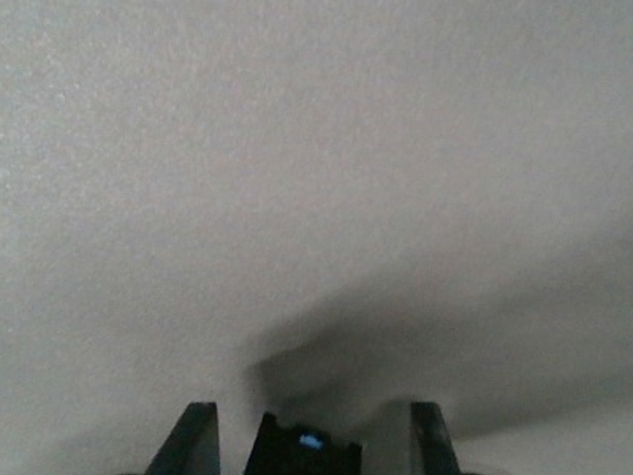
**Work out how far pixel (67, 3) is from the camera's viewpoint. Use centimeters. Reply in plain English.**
The depth of pixel (67, 3) is 14.5cm.

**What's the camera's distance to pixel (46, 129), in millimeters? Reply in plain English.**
Pixel (46, 129) sits 154mm from the camera.

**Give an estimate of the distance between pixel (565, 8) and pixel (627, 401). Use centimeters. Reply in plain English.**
The real-world distance between pixel (565, 8) and pixel (627, 401) is approximately 10.3cm.

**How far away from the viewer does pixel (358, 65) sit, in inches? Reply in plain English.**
The camera sees pixel (358, 65) at a depth of 5.6in.

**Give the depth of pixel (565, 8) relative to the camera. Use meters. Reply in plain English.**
The estimated depth of pixel (565, 8) from the camera is 0.134m.

